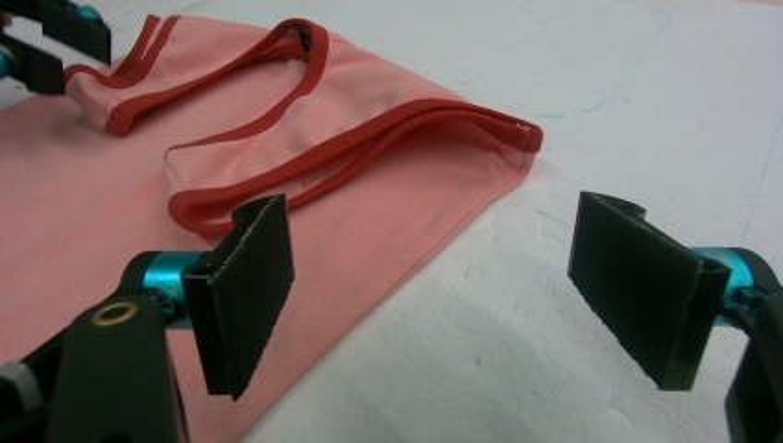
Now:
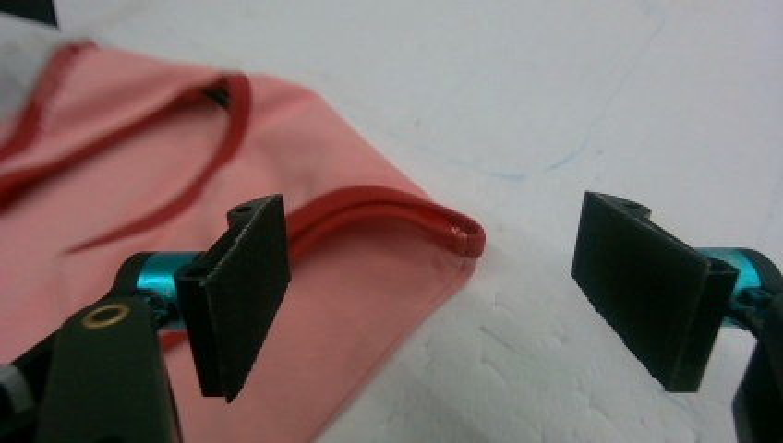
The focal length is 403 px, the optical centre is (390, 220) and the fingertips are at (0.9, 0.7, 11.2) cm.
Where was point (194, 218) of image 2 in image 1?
[280, 130]
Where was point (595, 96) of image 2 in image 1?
[617, 66]
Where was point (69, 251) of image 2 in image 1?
[175, 153]
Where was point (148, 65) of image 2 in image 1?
[240, 27]
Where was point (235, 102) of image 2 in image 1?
[315, 48]
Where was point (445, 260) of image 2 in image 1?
[506, 156]
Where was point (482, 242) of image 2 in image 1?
[541, 140]
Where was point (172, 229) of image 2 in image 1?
[257, 140]
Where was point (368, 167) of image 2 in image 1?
[437, 90]
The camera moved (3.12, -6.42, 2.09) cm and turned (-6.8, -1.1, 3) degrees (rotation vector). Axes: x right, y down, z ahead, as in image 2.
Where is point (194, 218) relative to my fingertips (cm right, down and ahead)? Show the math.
In image 1: (280, 130)
Lens distortion: small
Corrected for the turn = (280, 130) rotated by (6.8, 1.1, -3) degrees = (279, 85)
Parallax in y = 85 - 218 = -133 px
Pixels from centre = 85 - 220 = -135 px
Depth = (focal length · move down - pixels from centre · move ahead) / parallax = (403 · (-6.42) - (-135) · 2.09) / (-133) = (-2587.26 - (-282.15)) / (-133) = -2305.11 / (-133) = 17.3 cm
Right of the camera = (x - centre x) · depth / focal length = (194 - 390) · 17.3 / 403 = -8.4 cm
Down from the camera = (y - centre y) · depth / focal length = (218 - 220) · 17.3 / 403 = -0.1 cm
Offset = (right, down, depth) - fingertips = (-8.4, -0.1, 17.3) - (0.9, 0.7, 11.2) = (-9.3, -0.8, 6.1) cm
Would the fingertips close on that exact spot? no
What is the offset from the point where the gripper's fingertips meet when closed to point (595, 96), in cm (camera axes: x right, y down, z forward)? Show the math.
In image 1: (617, 66)
Lens distortion: small
Corrected for the turn = (617, 66) rotated by (6.8, 1.1, -3) degrees = (630, -7)
Parallax in y = -7 - 96 = -103 px
Pixels from centre = -7 - 220 = -227 px
Depth = (focal length · move down - pixels from centre · move ahead) / parallax = (403 · (-6.42) - (-227) · 2.09) / (-103) = (-2587.26 - (-474.43)) / (-103) = -2112.83 / (-103) = 20.5 cm
Right of the camera = (x - centre x) · depth / focal length = (595 - 390) · 20.5 / 403 = 10.4 cm
Down from the camera = (y - centre y) · depth / focal length = (96 - 220) · 20.5 / 403 = -6.3 cm
Offset = (right, down, depth) - fingertips = (10.4, -6.3, 20.5) - (0.9, 0.7, 11.2) = (9.5, -7.0, 9.3) cm
Would the fingertips close on that exact spot? no
